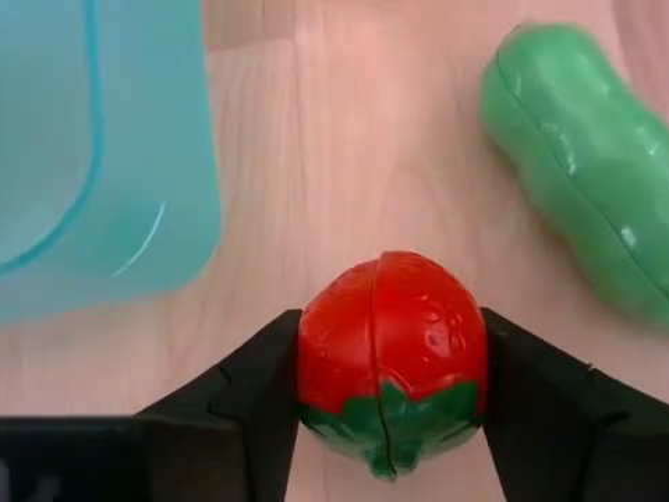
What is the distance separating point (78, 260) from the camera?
13.4cm

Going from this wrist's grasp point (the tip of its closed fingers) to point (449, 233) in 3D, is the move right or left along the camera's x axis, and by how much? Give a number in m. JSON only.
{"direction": "right", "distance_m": 0.020}

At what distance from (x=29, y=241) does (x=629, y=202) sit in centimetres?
15.9

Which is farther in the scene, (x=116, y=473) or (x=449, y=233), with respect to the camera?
(x=449, y=233)

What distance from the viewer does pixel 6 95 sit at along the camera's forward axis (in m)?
0.151

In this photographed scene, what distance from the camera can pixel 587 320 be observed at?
0.365 feet

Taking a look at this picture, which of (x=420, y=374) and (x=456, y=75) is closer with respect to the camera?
(x=420, y=374)

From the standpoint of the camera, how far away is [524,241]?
117 mm

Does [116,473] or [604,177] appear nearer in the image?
[116,473]

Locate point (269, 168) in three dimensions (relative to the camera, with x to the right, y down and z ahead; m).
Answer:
(-0.019, -0.024, 0.134)

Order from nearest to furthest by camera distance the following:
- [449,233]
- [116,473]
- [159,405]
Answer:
[116,473] < [159,405] < [449,233]

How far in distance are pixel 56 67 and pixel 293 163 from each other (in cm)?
9.1

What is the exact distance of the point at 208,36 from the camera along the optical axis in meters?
0.146

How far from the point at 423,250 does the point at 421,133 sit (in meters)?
0.034

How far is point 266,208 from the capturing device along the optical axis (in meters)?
0.131

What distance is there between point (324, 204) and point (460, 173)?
0.127 feet

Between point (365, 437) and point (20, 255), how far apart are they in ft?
0.399

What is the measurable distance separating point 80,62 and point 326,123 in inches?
3.47

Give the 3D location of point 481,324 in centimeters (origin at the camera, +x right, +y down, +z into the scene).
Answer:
(2.8, 1.4, 8.7)

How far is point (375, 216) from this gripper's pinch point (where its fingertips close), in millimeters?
34

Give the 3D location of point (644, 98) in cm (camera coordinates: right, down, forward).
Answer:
(8.3, -4.1, 12.0)

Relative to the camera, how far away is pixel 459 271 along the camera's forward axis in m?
0.117

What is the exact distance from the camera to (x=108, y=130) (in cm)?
14.3

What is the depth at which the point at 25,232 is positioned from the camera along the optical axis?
138 mm

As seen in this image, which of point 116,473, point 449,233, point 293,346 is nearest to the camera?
point 116,473

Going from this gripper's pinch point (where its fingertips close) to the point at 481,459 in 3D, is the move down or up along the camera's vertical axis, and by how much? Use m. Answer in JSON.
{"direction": "down", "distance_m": 0.031}

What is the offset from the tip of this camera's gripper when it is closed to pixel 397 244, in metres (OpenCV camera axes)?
(0.007, -0.022, 0.013)
